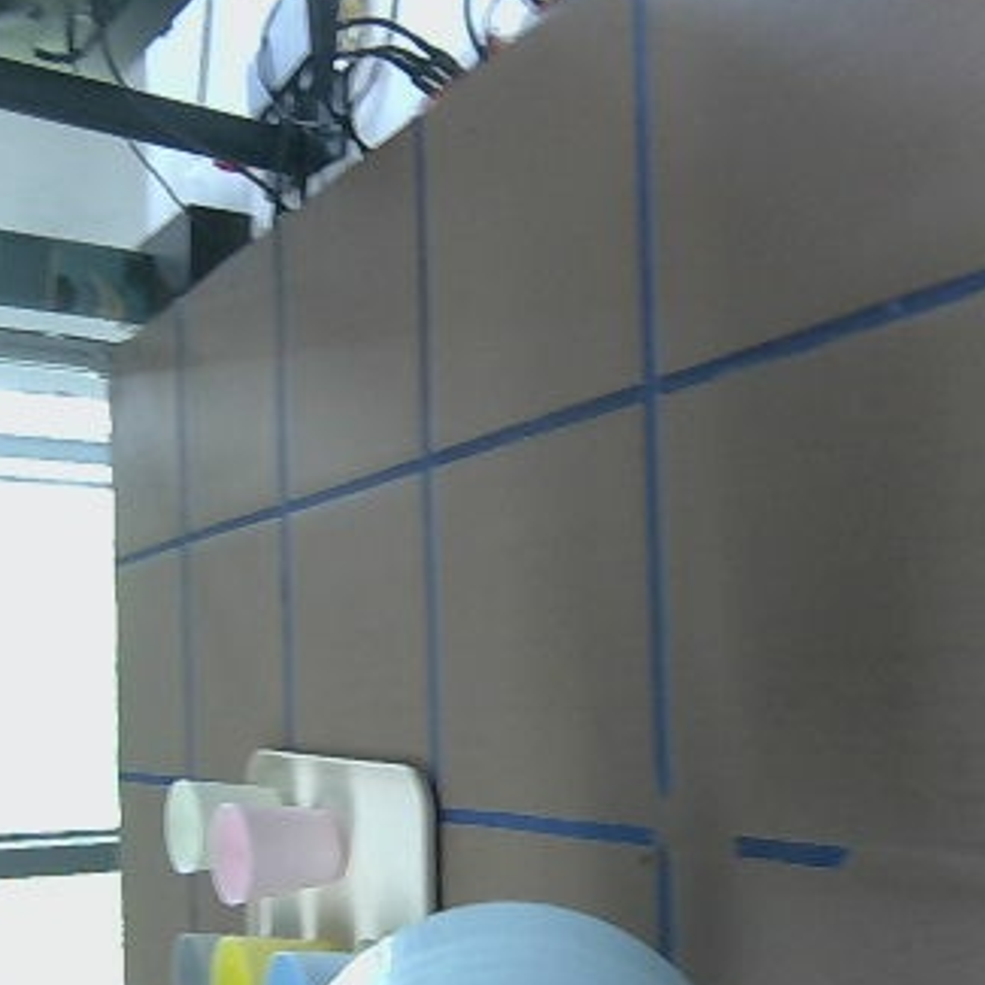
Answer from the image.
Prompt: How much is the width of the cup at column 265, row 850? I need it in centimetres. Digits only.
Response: 6.5

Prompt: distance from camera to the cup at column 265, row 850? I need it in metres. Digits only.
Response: 1.021

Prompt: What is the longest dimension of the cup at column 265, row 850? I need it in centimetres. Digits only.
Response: 10.4

